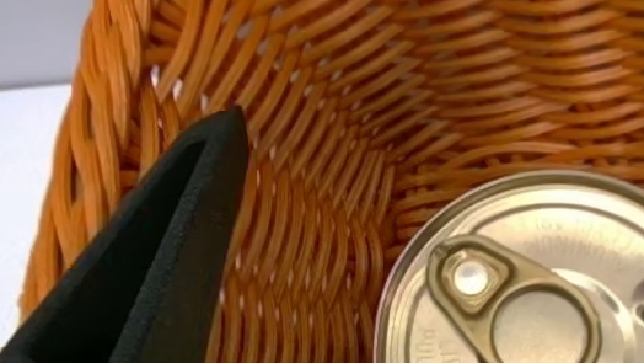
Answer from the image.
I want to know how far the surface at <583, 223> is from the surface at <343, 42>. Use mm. 68 mm
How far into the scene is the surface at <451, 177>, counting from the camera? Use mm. 206 mm
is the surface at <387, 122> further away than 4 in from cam Yes
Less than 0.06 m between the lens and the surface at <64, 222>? No
